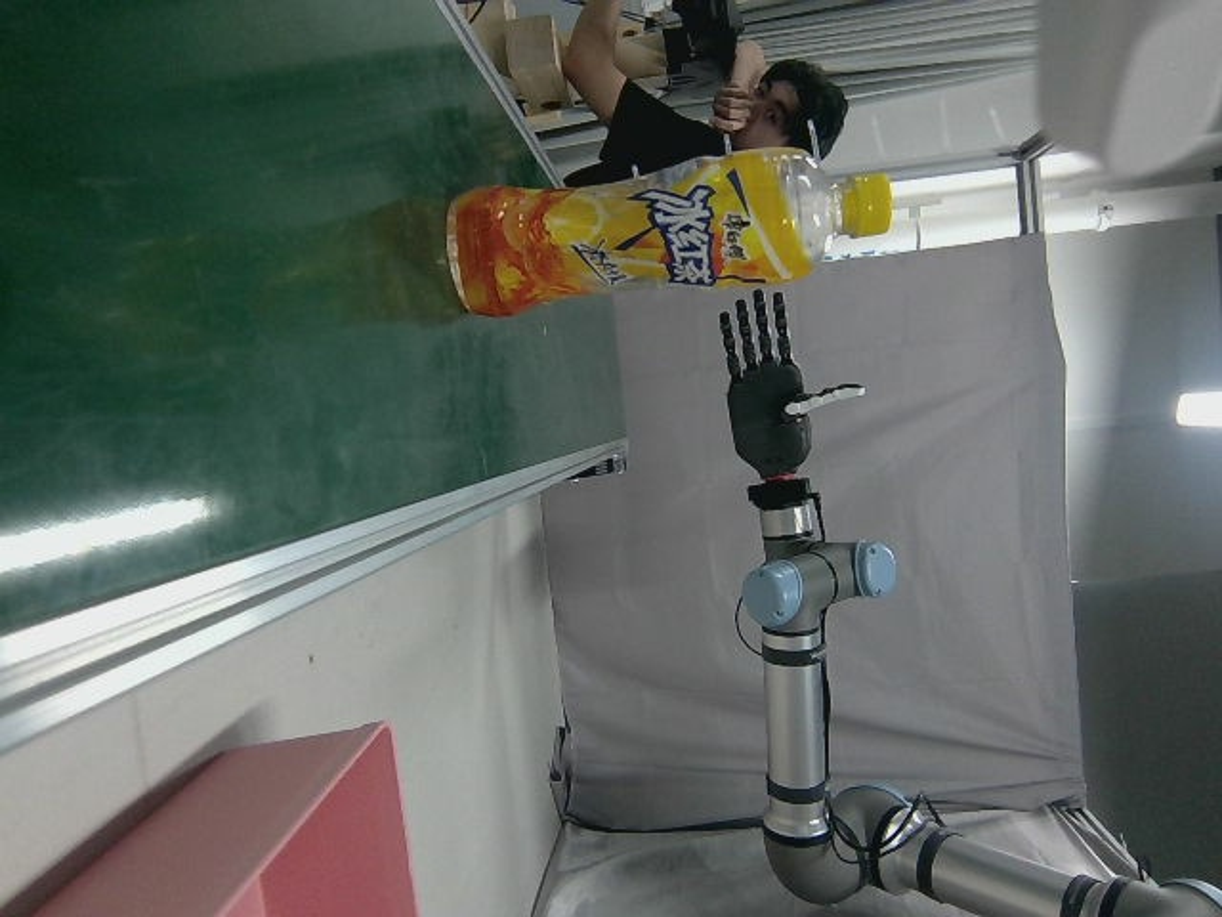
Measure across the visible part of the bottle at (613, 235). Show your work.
True span ≈ 21.6 cm
Edges: (450, 256), (891, 200)
Apparent span = √((891 − 450)² + (256 − 200)²) = 445 px
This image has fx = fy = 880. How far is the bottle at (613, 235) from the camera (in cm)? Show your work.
Depth = focal length × true span / apparent span = 880 × 21.6 / 445 = 42.7 cm
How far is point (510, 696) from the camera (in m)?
1.275
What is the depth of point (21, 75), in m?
0.156
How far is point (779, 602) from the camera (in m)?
1.071
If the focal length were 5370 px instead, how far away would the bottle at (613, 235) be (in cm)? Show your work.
Depth = focal length × true span / apparent span = 5370 × 21.6 / 445 = 260.7 cm
